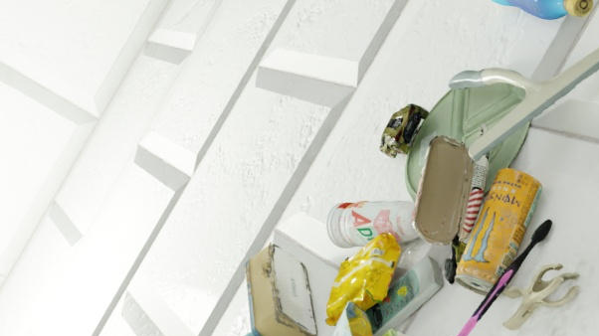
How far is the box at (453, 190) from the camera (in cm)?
111.7
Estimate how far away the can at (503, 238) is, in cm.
107.5
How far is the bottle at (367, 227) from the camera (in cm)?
127.3
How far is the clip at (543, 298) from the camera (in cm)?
100.1
